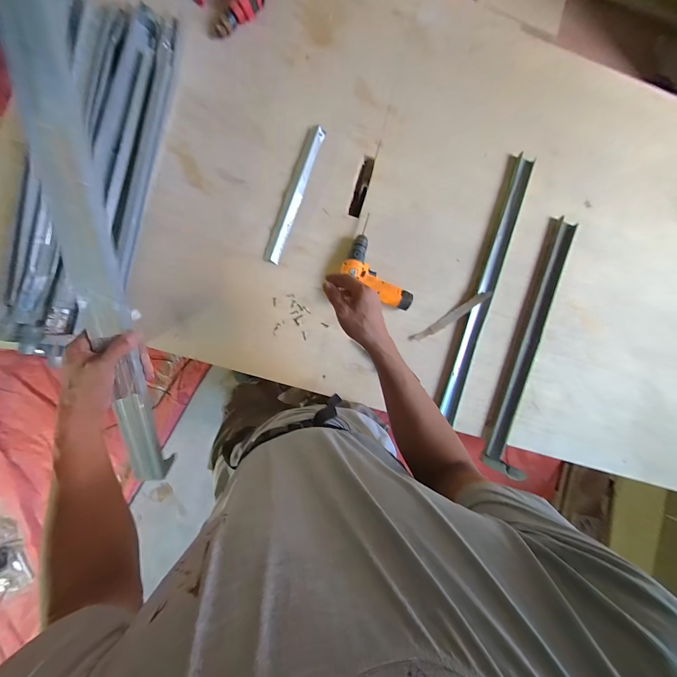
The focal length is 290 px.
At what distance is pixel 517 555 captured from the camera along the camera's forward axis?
23.6 centimetres

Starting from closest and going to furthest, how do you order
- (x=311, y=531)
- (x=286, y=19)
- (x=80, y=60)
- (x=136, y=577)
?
(x=311, y=531) → (x=136, y=577) → (x=80, y=60) → (x=286, y=19)

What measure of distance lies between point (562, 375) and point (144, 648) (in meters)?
0.948

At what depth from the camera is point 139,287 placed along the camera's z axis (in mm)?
703

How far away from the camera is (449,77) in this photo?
844 mm

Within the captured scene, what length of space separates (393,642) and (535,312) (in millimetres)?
877

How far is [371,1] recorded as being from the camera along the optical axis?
79.7 cm

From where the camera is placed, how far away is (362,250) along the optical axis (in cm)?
75.0

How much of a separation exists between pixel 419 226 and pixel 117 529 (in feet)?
3.012

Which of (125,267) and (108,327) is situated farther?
(125,267)

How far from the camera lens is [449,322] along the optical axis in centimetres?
79.1

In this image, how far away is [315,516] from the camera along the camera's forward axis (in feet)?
0.921

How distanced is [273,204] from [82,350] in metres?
0.546

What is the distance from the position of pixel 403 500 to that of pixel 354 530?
0.060 meters

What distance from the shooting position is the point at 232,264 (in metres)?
0.754

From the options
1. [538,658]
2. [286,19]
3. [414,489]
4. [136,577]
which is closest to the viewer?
[538,658]

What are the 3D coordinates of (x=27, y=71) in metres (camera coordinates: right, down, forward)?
(-0.314, -0.269, 0.289)

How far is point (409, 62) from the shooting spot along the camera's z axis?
2.718 ft

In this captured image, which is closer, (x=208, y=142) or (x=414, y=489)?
(x=414, y=489)

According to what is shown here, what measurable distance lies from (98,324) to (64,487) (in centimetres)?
21.4

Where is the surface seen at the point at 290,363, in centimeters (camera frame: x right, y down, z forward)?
(-12.6, 6.7, 75.6)

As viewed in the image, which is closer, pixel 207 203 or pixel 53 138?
pixel 53 138

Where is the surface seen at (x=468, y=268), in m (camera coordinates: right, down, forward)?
(0.365, -0.198, 0.806)
